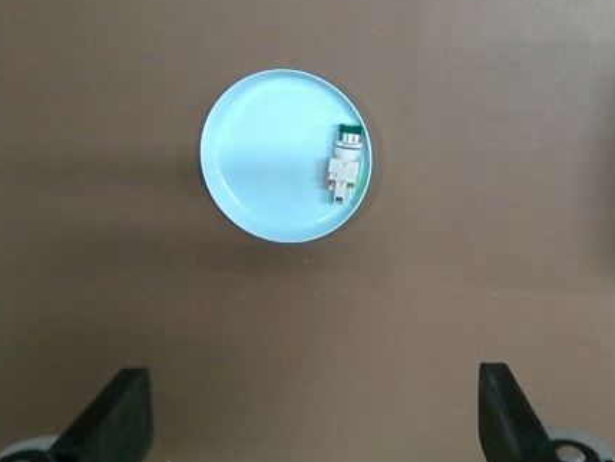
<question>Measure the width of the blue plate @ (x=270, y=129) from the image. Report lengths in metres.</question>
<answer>About 0.186m</answer>
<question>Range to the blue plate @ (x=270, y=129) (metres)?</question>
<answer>About 0.598m</answer>
